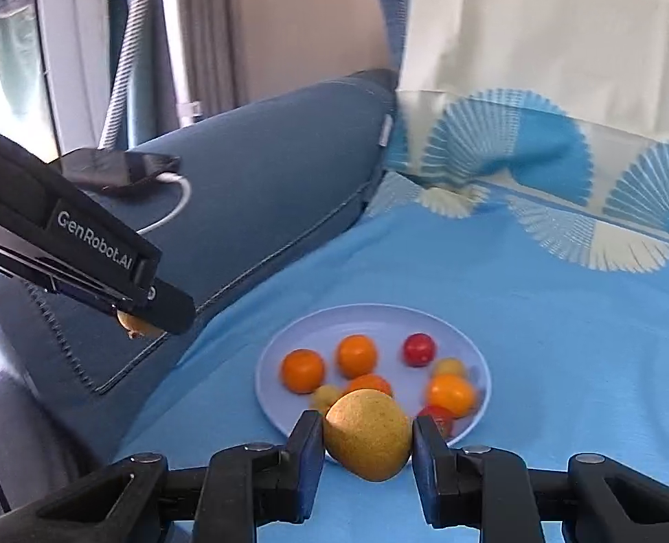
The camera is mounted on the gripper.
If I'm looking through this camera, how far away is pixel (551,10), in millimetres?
615 mm.
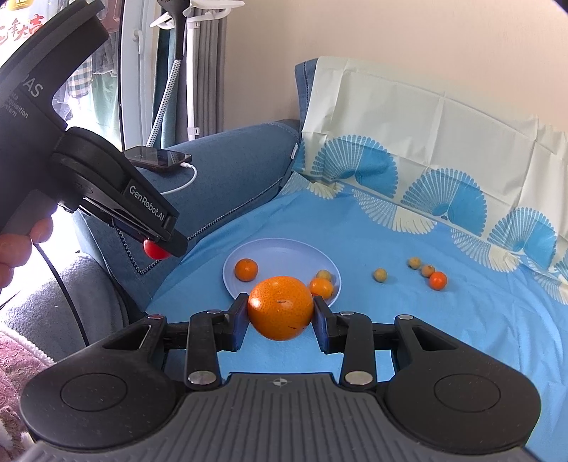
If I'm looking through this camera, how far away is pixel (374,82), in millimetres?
626 mm.
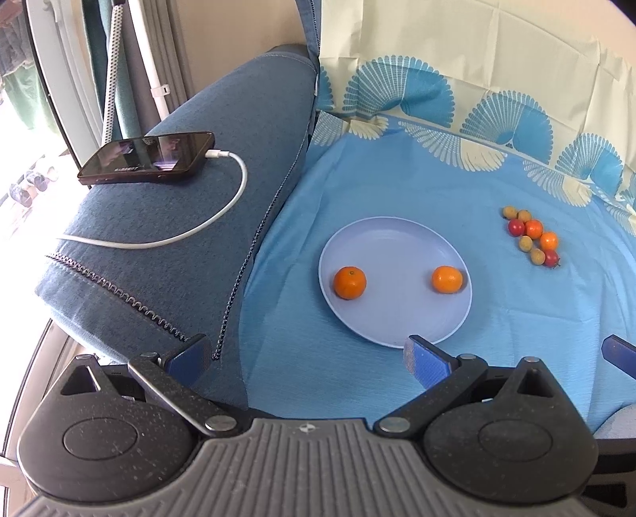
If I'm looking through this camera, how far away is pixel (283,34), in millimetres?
649 mm.
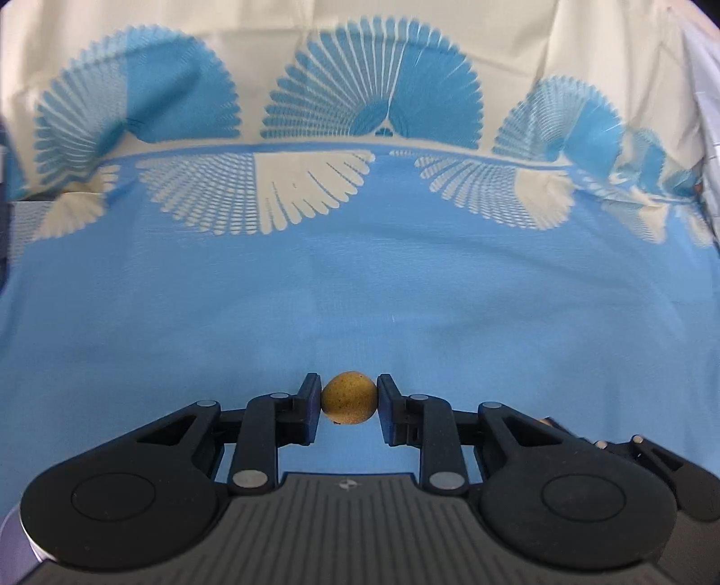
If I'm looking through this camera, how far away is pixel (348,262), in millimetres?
269 mm.
